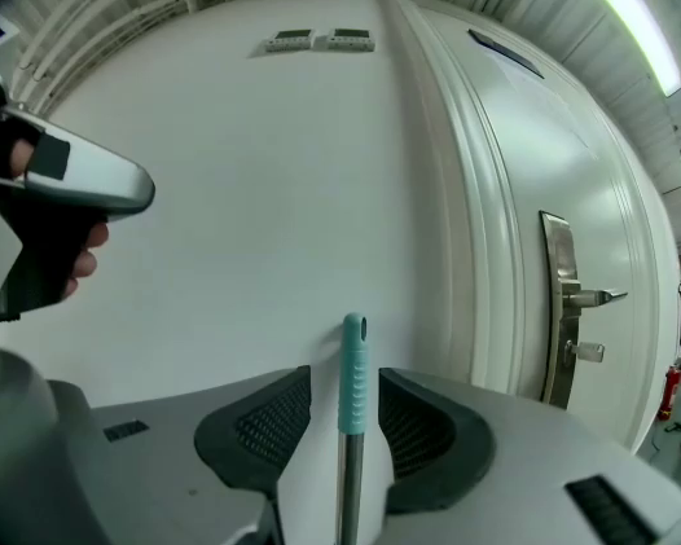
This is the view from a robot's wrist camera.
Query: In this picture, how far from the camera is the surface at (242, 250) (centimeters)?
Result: 18.0 centimeters
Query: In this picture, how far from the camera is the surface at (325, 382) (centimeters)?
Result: 16.7 centimeters
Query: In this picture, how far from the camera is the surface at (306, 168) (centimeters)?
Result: 19.5 centimeters
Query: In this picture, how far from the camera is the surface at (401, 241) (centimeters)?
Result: 18.9 centimeters
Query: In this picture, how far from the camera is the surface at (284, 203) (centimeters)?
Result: 18.8 centimeters
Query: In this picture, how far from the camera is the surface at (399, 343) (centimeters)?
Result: 17.5 centimeters
